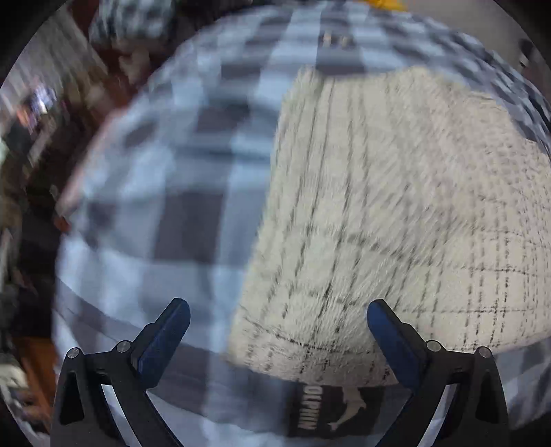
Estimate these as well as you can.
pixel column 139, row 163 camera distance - 0.289 meters
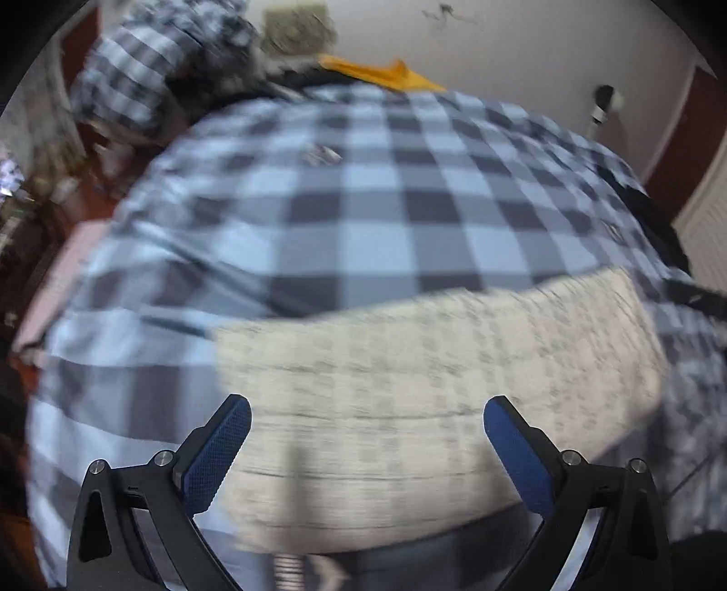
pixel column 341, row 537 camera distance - 0.161 meters
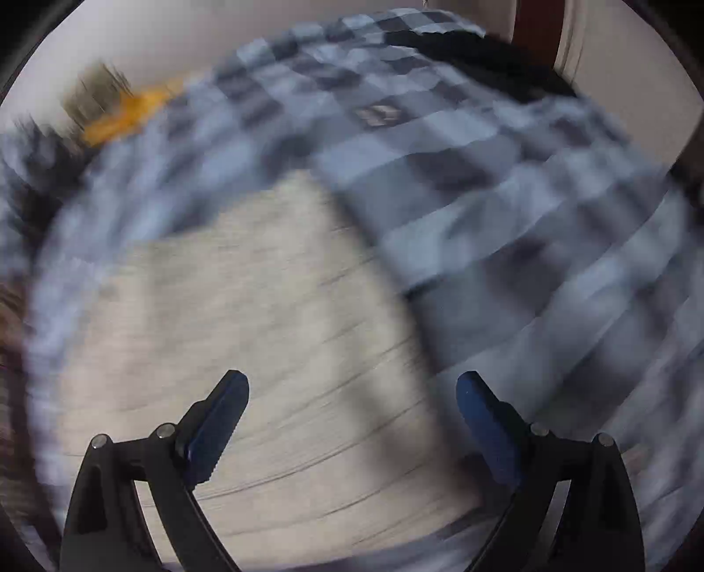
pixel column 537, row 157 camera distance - 0.214 meters
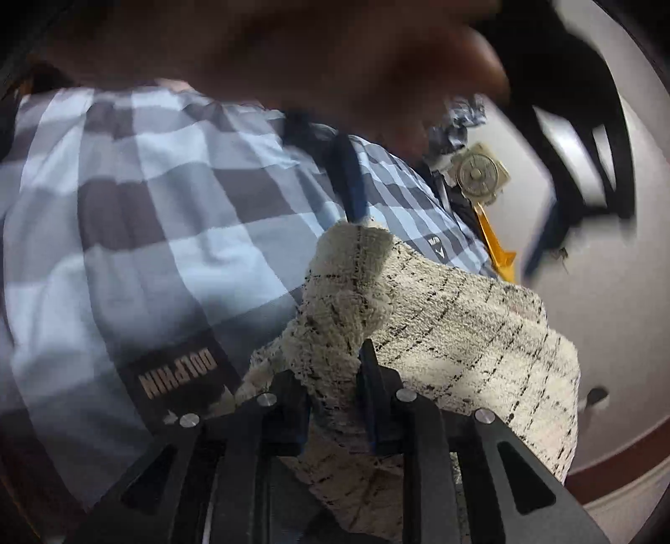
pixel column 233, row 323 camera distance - 0.161 meters
